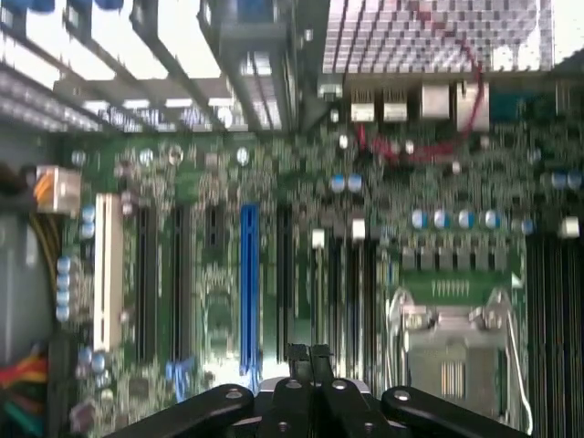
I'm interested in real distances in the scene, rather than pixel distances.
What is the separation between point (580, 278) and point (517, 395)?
0.076 meters

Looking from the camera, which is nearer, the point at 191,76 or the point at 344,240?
the point at 191,76

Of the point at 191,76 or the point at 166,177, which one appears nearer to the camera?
the point at 191,76

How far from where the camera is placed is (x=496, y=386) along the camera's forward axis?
0.204 meters

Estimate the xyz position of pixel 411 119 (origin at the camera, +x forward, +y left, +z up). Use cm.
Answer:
(20.2, -6.8, 5.9)

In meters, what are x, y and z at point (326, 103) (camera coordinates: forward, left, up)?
(0.207, -0.020, 0.069)

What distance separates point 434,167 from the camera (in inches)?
8.34

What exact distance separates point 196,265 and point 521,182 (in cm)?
19.9

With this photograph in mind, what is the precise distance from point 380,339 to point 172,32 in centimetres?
18.3

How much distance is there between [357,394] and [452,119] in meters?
0.152

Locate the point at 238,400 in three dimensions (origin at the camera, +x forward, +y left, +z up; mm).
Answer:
(89, 13, -44)

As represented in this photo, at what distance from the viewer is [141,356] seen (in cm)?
20.8

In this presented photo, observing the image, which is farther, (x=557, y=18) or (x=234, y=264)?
(x=234, y=264)

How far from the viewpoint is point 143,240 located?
0.210 m

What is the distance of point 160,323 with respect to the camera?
0.213 metres

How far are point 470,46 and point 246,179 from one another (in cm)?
13.1

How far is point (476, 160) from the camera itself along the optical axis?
0.211 m

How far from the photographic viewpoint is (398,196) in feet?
0.695

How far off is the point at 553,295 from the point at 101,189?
0.274 metres

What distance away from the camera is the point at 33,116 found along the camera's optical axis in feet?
0.597

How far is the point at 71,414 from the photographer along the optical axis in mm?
203
